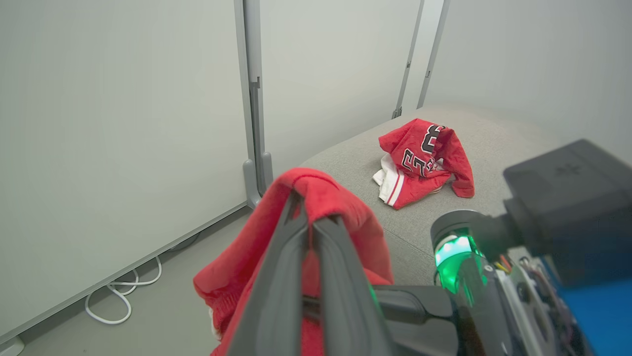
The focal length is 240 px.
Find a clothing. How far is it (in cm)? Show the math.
Location: (426, 157)
Edges: (413, 119), (426, 195)
Span in the image = √((426 − 413)² + (195 − 119)²) = 77 px
Physical span ≈ 15.5 cm
Distance from the camera = focal length × physical span ÷ span in the image = 240 × 15.5 ÷ 77 = 48.3 cm
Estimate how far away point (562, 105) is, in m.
0.985
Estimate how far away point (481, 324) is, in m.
0.099
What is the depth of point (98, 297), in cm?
62.5
